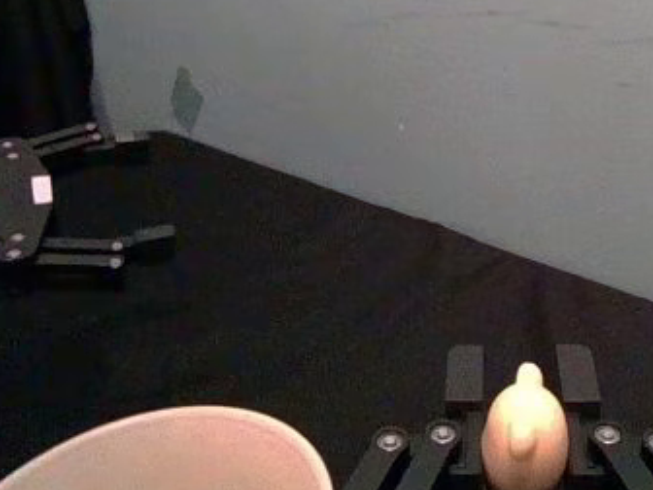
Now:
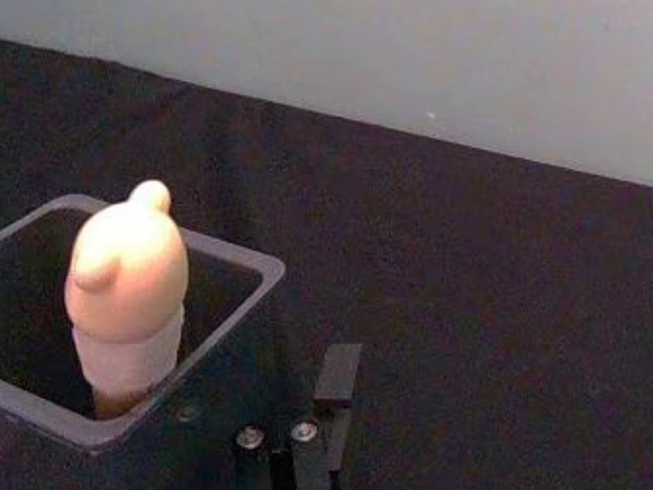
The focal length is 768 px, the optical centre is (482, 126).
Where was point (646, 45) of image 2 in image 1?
out of view
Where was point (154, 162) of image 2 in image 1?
[482, 323]
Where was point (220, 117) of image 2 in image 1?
[534, 289]
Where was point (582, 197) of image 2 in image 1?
out of view
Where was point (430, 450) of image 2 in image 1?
out of view
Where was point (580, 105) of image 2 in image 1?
out of view
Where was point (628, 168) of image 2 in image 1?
out of view
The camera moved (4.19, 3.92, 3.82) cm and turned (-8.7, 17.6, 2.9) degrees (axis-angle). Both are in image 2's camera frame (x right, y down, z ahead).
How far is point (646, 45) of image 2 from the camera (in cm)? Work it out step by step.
Match in image 1: out of view, so can't triangulate
Depth ≈ 40.2 cm
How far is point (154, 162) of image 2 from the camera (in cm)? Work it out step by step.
Match in image 1: (482, 323)
Lens distortion: small
Without the rotation = (482, 323) rotated by (8.7, -17.6, -2.9) degrees = (249, 214)
Shift in x = 249 − 154 = 95 px
Pixels from centre = 249 − 482 = -233 px
Depth = (focal length × move right − pixels from centre × move ahead) ÷ shift = (768 × 4.19 − (-233) × 3.82) ÷ 95 = (3217.92 − (-890.06)) ÷ 95 = 4107.98 ÷ 95 = 43.2 cm
